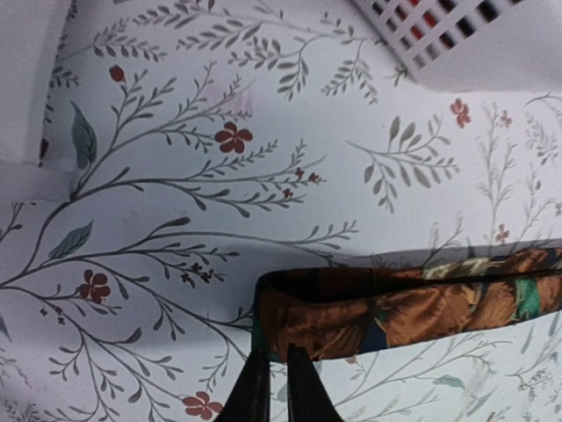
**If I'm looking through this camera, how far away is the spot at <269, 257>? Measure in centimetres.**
approx. 12.6 cm

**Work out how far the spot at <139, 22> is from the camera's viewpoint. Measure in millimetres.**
approx. 115 mm

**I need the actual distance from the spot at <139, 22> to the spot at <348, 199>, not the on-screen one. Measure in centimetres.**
approx. 13.1 cm

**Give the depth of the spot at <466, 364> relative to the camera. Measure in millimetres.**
approx. 146 mm

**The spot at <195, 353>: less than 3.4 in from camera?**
no

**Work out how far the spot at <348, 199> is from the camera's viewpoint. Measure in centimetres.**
approx. 13.2 cm

